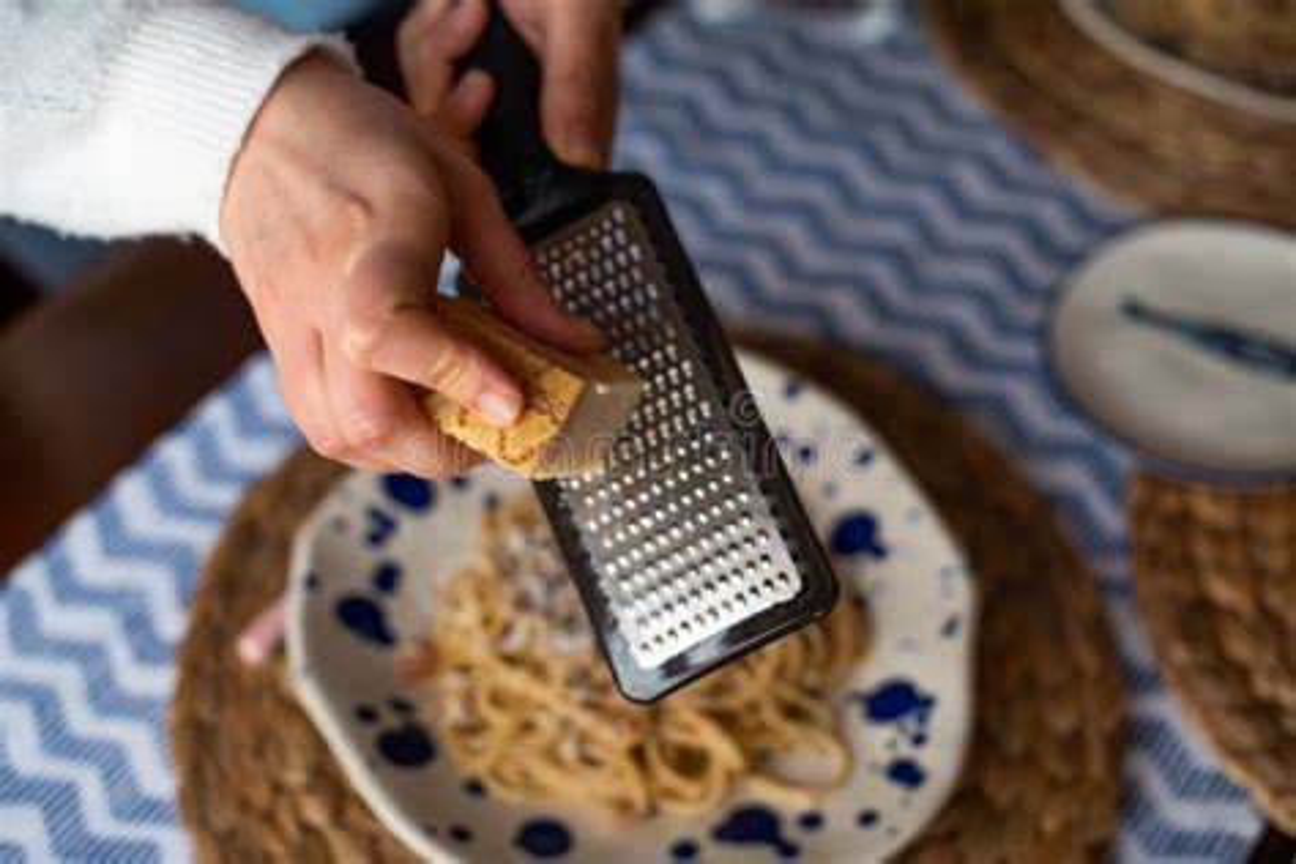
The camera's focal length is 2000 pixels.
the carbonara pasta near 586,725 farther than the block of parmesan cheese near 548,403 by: 0.132 m.
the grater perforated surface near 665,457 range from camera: 0.614 m.
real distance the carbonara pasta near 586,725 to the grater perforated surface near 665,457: 0.118 m.
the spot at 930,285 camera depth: 0.841 m.
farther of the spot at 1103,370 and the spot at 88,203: The spot at 1103,370.
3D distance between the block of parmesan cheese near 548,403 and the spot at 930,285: 0.329 m.
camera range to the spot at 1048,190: 0.874 m.
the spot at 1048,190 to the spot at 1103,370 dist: 0.126 m.
